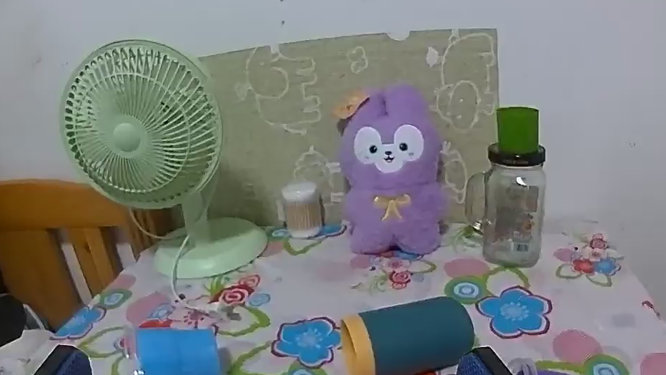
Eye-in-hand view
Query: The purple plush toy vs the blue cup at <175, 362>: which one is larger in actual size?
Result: The purple plush toy
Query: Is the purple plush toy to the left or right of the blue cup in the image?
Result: Right
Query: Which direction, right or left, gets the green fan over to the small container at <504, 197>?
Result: Right
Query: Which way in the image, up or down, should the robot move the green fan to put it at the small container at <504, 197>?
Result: Down
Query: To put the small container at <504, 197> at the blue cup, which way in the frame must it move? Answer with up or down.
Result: Down
